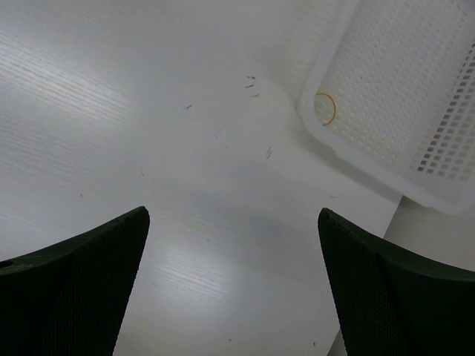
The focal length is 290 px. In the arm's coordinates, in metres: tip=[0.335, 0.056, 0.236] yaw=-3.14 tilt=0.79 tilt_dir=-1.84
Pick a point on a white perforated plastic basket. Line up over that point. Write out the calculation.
White perforated plastic basket: at (395, 64)
Going straight down, the gripper lands at: (194, 171)
Offset right in the image ≈ 0.283 m
Offset up in the image ≈ 0.146 m
Image right, in the arm's axes = (cos(yaw), sin(yaw)) = (cos(-3.14), sin(-3.14)) = (-1.000, -0.002)
Image up, in the arm's axes = (-sin(yaw), cos(yaw)) = (0.002, -1.000)
Move = offset right * image right + offset up * image up = 0.283 * (-1.000, -0.002) + 0.146 * (0.002, -1.000) = (-0.283, -0.147) m
Target = tip + move = (0.335, 0.056) + (-0.283, -0.147) = (0.052, -0.091) m
Distance to move = sqrt((-0.283)^2 + (-0.147)^2) = 0.319 m
Already lined up (within 0.02 m)? 0.319 >= 0.02, so no
